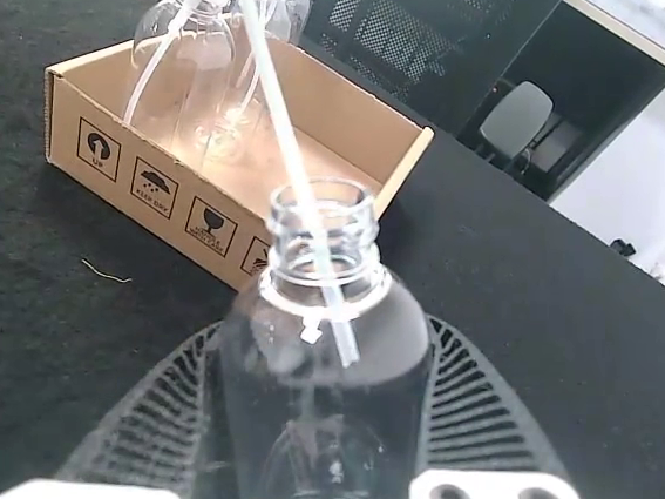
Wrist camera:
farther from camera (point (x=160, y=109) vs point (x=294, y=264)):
Point (x=160, y=109).
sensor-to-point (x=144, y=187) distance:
23.8 centimeters.
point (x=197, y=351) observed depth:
11.2 centimeters.
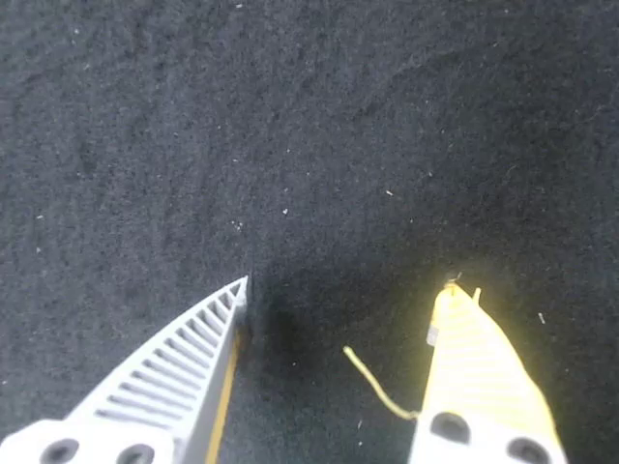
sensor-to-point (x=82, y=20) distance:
14.8 centimeters.
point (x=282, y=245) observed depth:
13.8 centimeters.
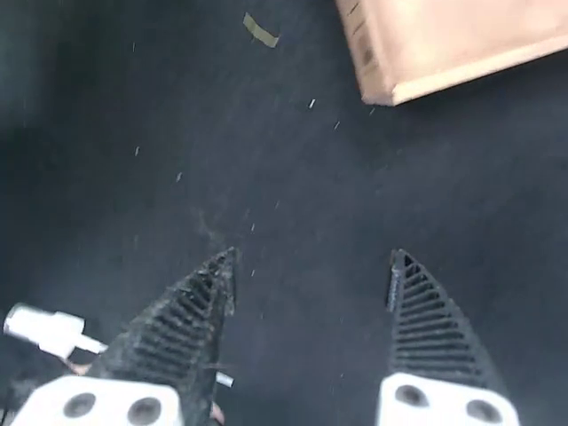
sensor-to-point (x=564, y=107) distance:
24.7 centimeters.
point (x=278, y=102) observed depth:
23.8 centimeters.
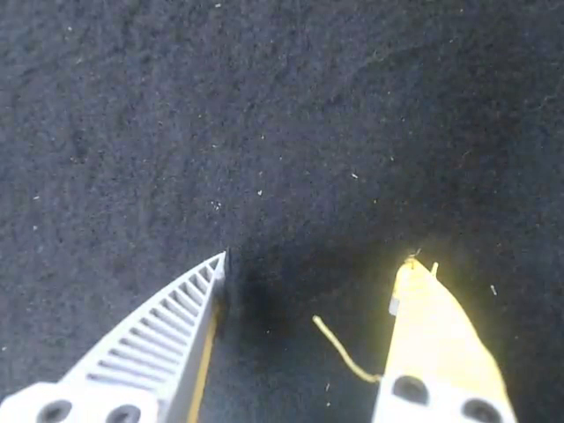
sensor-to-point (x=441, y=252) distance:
13.4 centimeters.
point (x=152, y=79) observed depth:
14.4 centimeters.
